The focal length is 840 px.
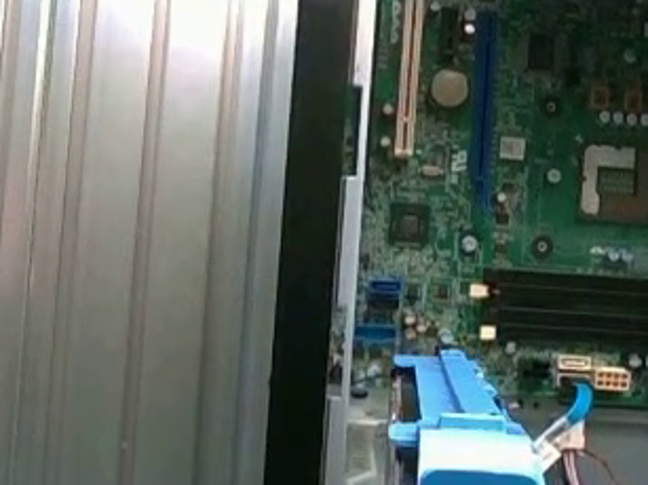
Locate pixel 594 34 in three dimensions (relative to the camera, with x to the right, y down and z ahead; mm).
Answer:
(145, -112, 433)

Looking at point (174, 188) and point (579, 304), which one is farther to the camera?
point (174, 188)

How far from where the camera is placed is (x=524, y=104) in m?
0.435

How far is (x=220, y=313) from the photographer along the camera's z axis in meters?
0.460

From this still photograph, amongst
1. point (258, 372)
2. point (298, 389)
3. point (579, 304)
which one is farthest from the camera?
point (258, 372)

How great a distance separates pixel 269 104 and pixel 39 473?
233 mm

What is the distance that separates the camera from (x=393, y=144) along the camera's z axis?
432mm

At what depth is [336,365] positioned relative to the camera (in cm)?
28.8

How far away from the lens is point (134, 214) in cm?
46.2

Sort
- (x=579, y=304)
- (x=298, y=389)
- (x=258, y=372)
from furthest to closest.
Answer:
(x=258, y=372), (x=579, y=304), (x=298, y=389)

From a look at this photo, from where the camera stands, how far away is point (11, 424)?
46.3 centimetres

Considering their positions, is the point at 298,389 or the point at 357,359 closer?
the point at 298,389

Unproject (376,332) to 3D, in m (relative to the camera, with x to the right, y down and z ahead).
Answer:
(0.028, 0.046, 0.434)

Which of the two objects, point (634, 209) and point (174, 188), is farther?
point (174, 188)

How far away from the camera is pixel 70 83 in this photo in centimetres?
46.4

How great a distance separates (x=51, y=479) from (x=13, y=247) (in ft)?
0.412

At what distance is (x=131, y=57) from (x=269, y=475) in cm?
26.8

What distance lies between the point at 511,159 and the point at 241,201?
0.147 meters

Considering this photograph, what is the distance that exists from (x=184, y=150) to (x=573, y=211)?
21.2 cm

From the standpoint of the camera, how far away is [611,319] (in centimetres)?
42.9

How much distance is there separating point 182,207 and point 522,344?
7.73 inches

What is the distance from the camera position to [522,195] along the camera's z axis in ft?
1.426

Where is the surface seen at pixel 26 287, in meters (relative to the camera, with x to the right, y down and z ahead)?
(-0.158, 0.024, 0.463)
